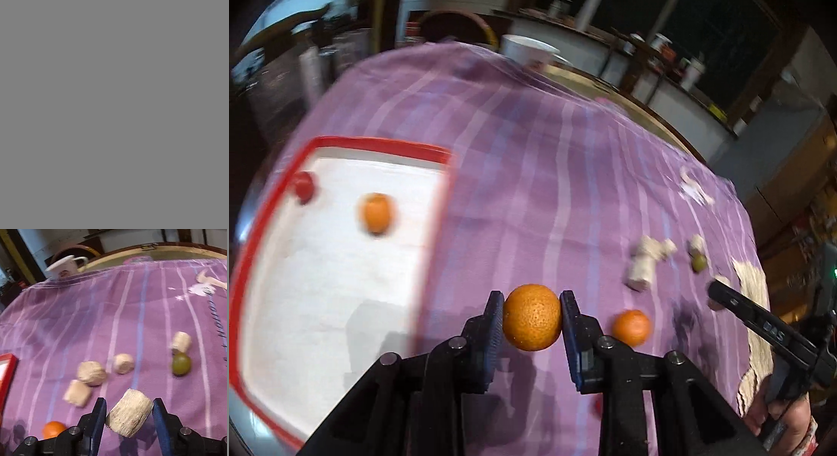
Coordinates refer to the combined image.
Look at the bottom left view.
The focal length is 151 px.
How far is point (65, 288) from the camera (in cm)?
41.8
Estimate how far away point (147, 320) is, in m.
0.24
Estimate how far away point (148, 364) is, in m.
0.20
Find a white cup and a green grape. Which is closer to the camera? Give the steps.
White cup: pixel (65, 267), depth: about 36.7 cm
Green grape: pixel (181, 364), depth: about 16.8 cm
Depths: 16.8 < 36.7
Closer to the camera: green grape
